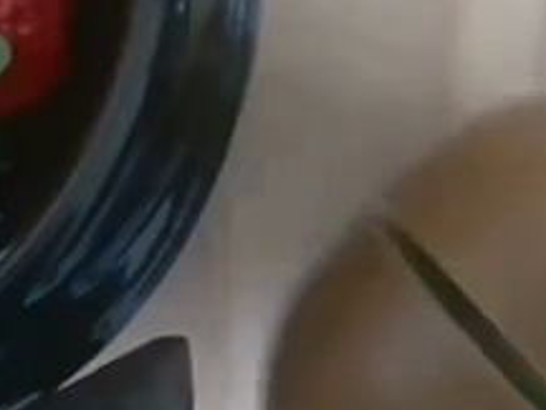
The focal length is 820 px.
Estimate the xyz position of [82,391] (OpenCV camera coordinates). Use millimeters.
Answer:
(-20, 20, 88)

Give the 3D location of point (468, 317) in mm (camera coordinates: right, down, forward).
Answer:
(22, 13, 90)

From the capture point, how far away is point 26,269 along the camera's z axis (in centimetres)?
9.0

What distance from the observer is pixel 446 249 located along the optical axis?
0.302ft

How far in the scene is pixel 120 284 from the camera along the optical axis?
97 millimetres

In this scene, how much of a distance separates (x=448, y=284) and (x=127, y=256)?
0.037 m

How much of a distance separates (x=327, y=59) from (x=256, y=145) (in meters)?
0.016

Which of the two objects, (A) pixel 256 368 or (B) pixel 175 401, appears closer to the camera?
(B) pixel 175 401

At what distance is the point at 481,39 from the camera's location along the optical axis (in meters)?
0.119

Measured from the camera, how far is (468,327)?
0.294 ft

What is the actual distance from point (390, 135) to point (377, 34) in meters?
0.015

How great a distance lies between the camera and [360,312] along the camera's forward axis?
0.095 meters

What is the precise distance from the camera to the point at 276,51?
11.9cm

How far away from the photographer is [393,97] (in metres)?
0.120

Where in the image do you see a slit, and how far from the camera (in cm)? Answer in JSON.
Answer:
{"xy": [521, 375], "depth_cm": 8.9}

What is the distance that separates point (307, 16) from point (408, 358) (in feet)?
0.173
